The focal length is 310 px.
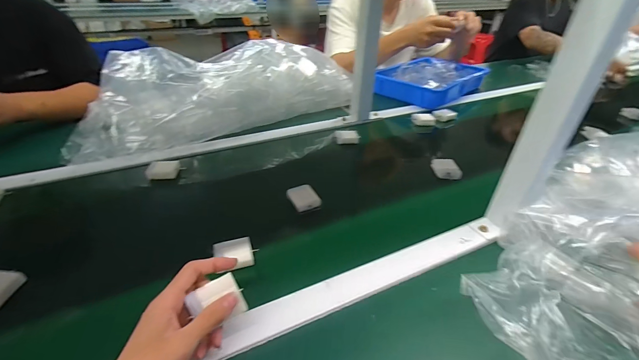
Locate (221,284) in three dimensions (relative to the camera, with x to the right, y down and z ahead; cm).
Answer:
(-9.9, 10.5, 31.0)

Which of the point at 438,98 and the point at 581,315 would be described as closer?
the point at 581,315

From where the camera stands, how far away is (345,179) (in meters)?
0.853

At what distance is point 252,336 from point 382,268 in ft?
0.616

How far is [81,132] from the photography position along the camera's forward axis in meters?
0.619

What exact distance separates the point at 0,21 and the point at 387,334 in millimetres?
985

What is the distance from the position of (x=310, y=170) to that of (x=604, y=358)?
644 millimetres

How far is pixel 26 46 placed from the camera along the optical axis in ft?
2.332

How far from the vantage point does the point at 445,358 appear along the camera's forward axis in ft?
1.175

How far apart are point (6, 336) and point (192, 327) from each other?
2.506ft

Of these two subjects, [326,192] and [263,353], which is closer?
[263,353]

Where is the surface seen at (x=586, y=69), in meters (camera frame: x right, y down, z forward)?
(0.292, -0.120, 0.334)

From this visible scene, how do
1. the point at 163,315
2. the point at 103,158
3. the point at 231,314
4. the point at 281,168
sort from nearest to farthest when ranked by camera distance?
the point at 163,315 < the point at 231,314 < the point at 103,158 < the point at 281,168

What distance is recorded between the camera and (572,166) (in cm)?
53.8

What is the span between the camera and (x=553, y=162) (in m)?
0.411

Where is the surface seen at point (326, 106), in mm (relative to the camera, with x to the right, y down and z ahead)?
(20, -204, 852)

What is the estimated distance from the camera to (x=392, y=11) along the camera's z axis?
1.115 meters

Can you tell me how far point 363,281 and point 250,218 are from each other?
393 millimetres

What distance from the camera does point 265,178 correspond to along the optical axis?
2.499 feet

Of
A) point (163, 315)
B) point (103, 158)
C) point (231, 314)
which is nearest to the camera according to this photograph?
point (163, 315)

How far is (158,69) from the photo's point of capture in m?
0.683

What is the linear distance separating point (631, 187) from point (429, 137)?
2.143ft

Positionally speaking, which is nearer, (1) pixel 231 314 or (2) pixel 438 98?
(1) pixel 231 314
